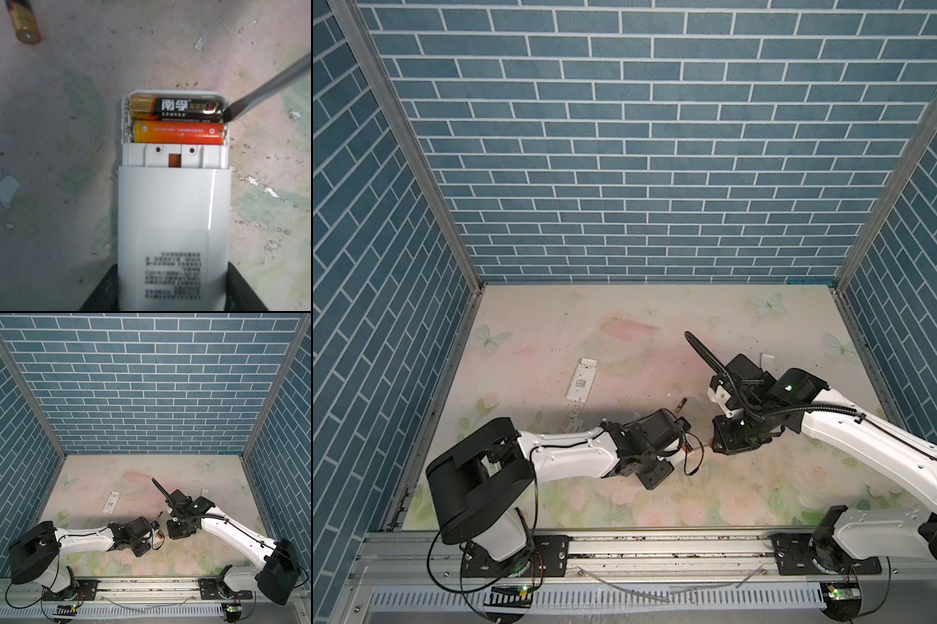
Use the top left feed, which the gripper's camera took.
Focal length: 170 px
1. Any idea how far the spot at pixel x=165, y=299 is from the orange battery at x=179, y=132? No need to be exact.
My estimate is 7 centimeters.
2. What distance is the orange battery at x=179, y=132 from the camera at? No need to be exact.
I'd estimate 8 centimeters.
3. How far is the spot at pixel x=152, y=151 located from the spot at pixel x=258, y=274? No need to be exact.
Straight line: 9 centimeters.
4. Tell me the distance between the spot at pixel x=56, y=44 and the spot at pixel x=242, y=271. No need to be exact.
15 centimeters or so.
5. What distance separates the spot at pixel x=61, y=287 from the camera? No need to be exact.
The camera is 10 centimeters from the spot at pixel x=61, y=287.
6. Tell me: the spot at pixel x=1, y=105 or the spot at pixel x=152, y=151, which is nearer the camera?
The spot at pixel x=152, y=151 is closest.
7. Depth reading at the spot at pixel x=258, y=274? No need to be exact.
Roughly 9 centimeters from the viewpoint.
